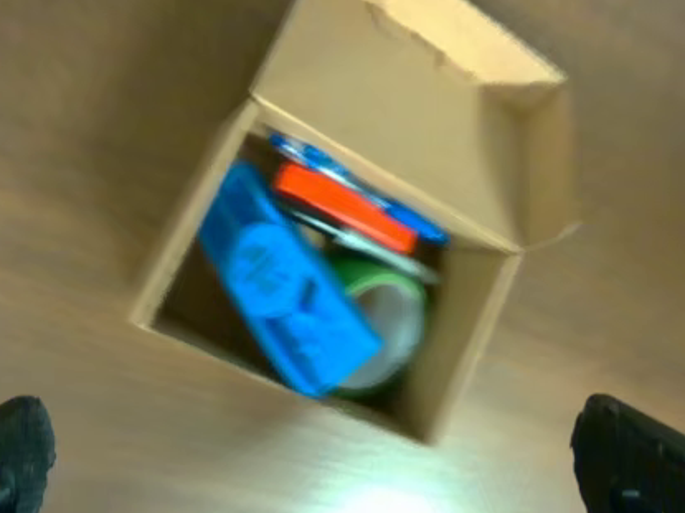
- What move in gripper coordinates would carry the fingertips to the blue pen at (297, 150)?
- 13 millimeters to the left, 25 millimeters down, 238 millimeters forward
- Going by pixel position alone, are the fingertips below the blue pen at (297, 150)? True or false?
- true
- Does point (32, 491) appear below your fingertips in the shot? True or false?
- true
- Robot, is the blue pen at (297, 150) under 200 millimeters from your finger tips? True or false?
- false
